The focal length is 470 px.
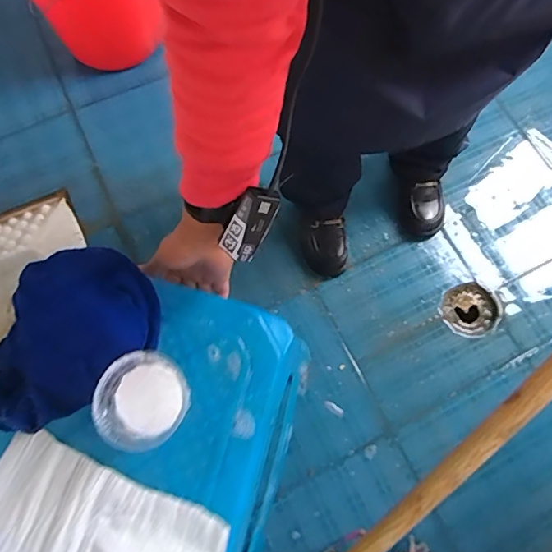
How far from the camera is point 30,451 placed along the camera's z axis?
17.15 inches

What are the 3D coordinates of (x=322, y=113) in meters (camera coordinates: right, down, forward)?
(0.065, -0.226, 0.628)

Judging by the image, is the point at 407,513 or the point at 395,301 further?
the point at 395,301

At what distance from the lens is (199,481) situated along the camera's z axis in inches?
17.11

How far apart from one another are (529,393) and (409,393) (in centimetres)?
45.3

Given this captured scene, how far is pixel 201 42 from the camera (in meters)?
0.31

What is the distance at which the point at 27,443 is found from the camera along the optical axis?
437mm

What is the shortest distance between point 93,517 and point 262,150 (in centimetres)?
34.9

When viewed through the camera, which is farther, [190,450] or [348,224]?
[348,224]

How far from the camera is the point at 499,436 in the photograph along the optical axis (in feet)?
1.53

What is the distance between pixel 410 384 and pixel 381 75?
580 millimetres

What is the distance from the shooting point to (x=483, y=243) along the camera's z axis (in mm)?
1011

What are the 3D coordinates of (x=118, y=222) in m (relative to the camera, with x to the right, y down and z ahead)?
(-0.326, -0.114, 0.965)

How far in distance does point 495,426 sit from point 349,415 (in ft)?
1.40

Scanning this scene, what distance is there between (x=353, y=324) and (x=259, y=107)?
632 millimetres

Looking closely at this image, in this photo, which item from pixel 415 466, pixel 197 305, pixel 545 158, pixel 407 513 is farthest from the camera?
pixel 545 158

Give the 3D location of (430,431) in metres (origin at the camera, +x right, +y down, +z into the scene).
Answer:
(0.281, 0.280, 0.874)

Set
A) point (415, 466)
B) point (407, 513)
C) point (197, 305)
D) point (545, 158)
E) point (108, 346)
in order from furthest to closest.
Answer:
1. point (545, 158)
2. point (415, 466)
3. point (407, 513)
4. point (197, 305)
5. point (108, 346)

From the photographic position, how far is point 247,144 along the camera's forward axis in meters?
0.38

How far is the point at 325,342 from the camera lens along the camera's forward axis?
36.09 inches

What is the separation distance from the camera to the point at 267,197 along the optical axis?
0.41 meters
